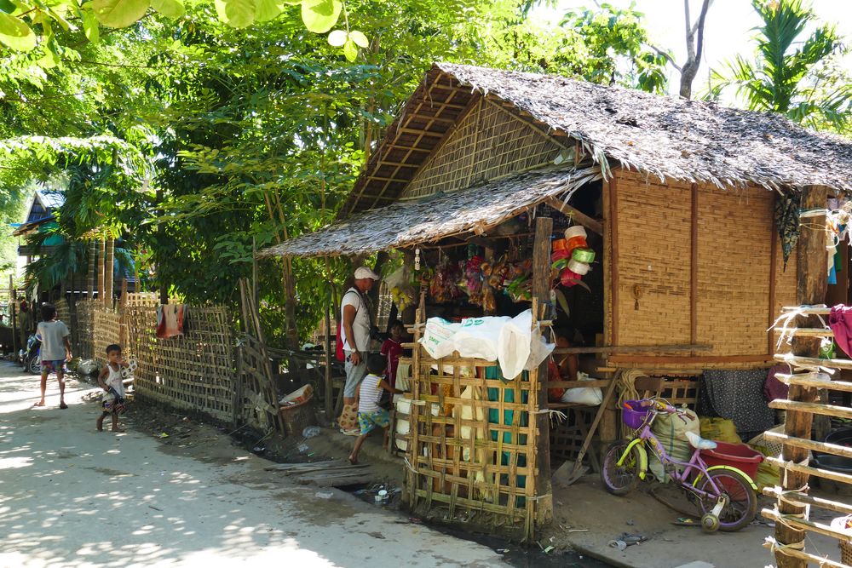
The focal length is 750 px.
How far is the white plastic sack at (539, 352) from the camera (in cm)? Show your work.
Edges: (537, 328), (529, 370)
Physical size ≈ 34.9 cm
Size in the image = √((537 − 529)² + (370 − 328)²) = 43 px
Distance = focal length × physical size ÷ size in the image = 750 × 34.9 ÷ 43 = 608.7 cm
